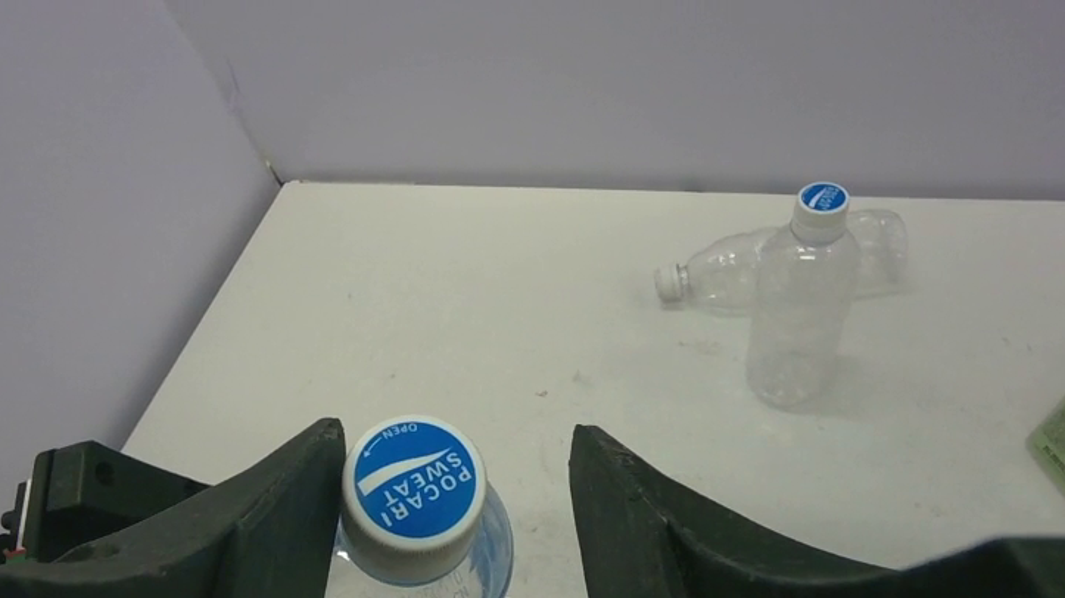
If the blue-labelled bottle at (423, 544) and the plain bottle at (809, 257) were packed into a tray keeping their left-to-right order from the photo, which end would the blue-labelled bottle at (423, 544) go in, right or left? left
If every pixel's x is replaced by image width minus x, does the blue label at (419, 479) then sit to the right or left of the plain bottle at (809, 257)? right
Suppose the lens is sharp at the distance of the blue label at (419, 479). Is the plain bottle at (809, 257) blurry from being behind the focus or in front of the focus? behind the focus
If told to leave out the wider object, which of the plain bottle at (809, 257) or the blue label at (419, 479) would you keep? the blue label
